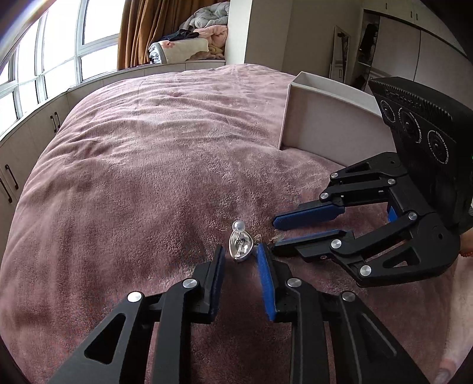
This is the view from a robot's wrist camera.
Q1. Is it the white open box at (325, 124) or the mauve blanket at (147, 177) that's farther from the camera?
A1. white open box

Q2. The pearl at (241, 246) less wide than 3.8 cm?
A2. Yes

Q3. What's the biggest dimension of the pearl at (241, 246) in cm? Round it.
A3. 3

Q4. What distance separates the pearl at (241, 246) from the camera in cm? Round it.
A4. 12

